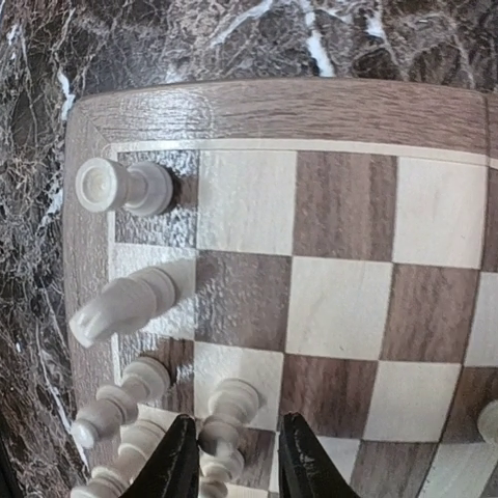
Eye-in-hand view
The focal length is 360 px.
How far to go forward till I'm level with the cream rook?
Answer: 19 mm
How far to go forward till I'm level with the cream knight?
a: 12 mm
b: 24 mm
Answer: a
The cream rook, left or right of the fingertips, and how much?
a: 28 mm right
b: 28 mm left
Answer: b
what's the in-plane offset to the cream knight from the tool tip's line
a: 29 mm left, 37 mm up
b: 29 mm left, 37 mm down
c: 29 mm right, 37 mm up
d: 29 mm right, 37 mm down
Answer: a
